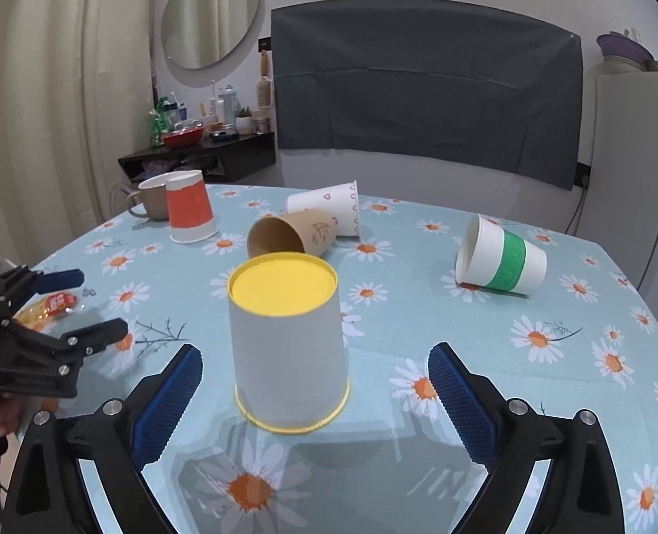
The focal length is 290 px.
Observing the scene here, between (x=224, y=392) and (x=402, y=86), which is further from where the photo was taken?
(x=402, y=86)

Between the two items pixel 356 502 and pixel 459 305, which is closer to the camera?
pixel 356 502

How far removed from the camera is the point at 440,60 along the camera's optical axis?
72.3 cm

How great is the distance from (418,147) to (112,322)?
38.91 inches

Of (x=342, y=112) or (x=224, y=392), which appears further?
(x=342, y=112)

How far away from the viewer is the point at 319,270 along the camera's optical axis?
5.88 inches

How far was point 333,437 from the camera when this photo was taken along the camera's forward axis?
154 mm

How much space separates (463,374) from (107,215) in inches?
53.76

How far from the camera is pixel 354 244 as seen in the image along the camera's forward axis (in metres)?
0.367

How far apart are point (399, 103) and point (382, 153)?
7.65 inches

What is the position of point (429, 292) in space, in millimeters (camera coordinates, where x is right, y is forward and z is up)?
(102, 280, -26)

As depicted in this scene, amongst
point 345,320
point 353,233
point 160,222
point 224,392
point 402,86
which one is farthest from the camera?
point 402,86

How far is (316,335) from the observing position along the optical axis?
12.8cm

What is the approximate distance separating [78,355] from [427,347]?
0.251 metres

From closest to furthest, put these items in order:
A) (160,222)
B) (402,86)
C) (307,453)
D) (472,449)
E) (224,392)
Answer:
1. (472,449)
2. (307,453)
3. (224,392)
4. (160,222)
5. (402,86)

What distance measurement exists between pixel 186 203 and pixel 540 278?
435 mm

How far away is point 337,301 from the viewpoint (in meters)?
0.135

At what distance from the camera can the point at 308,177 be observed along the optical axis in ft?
3.672

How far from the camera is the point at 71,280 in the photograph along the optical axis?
0.193 metres

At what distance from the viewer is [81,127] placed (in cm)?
74.0

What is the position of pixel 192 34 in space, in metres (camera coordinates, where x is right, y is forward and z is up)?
(-0.601, 0.891, 1.074)

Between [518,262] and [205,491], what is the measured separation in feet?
1.035

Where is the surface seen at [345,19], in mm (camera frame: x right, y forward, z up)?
(77, 742, 875)
